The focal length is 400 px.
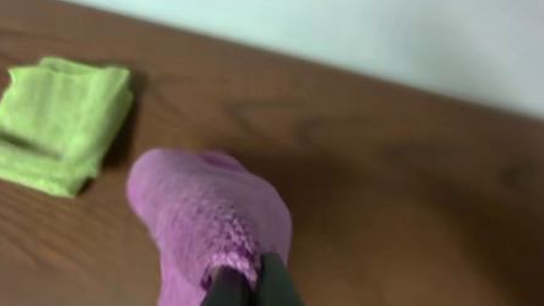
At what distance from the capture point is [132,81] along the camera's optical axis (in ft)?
1.684

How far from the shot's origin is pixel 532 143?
0.482 meters

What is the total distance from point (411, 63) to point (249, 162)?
0.245m

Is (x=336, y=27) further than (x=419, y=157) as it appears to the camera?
Yes

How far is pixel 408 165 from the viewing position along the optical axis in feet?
1.533

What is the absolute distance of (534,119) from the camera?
1.625ft

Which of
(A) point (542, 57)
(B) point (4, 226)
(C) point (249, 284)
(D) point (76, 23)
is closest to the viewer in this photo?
(C) point (249, 284)

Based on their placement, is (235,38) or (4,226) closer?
(4,226)

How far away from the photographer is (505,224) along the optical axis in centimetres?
44.0

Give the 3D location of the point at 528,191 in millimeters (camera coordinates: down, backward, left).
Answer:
(42, -456, -283)

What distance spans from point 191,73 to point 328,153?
20.7 centimetres

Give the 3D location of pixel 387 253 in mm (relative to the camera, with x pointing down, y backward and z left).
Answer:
(104, -424, -119)

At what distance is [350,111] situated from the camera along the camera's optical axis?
49.7 cm

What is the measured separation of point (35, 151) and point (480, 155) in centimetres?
50.2

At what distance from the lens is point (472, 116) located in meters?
0.497

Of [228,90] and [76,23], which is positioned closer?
[228,90]

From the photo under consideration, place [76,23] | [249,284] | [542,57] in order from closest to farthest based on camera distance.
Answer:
[249,284] < [542,57] < [76,23]

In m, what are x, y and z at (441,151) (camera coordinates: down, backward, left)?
(-0.002, -0.476, -0.196)

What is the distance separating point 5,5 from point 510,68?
0.702m

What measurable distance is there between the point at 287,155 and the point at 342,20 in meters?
0.183

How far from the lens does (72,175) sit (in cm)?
40.9

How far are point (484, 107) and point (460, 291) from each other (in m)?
0.228

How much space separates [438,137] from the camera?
484mm
